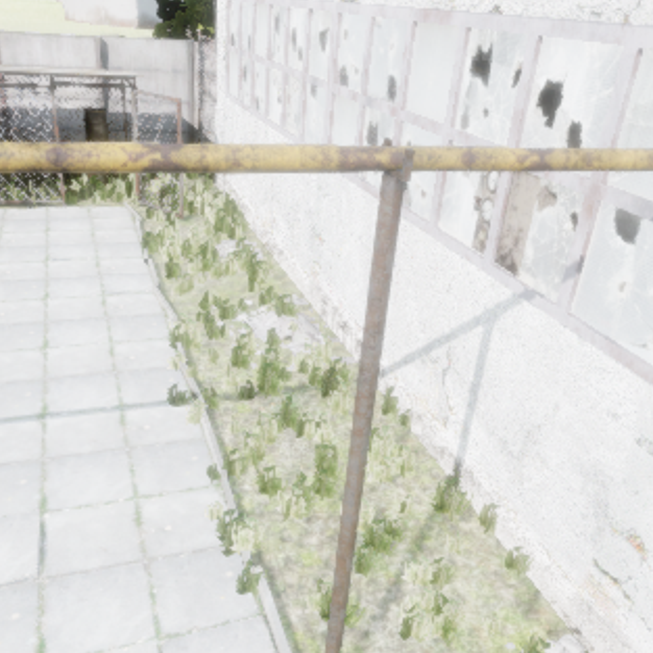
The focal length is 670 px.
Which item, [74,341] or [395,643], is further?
[74,341]

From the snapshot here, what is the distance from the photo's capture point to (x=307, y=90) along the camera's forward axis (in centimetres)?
1261

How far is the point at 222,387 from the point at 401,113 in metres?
4.61

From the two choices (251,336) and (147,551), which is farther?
(251,336)

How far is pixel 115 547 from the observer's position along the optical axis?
6.84m

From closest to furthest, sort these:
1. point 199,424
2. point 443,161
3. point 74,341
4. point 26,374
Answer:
point 443,161, point 199,424, point 26,374, point 74,341

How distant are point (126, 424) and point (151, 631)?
343 centimetres

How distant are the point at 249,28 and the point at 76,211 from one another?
710 cm

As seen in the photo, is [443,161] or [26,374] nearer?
[443,161]

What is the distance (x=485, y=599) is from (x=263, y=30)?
17.1 m

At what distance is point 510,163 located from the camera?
11.9 feet

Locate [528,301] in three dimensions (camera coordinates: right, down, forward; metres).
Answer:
(2.01, -0.23, 6.73)

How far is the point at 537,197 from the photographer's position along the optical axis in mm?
6627

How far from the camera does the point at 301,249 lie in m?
13.3

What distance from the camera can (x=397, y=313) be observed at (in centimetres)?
948

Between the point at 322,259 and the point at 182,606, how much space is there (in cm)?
726

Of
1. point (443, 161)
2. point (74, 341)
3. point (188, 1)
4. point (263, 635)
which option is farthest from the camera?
point (188, 1)

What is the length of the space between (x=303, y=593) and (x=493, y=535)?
237 centimetres

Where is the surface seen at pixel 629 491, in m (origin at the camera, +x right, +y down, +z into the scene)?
(2.53, 1.40, 5.58)

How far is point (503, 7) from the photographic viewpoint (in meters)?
6.79

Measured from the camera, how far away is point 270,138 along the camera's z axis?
48.5 feet

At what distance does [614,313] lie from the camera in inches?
513

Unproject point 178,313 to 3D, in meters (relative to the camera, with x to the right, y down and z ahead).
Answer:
(-2.71, -0.20, 12.13)
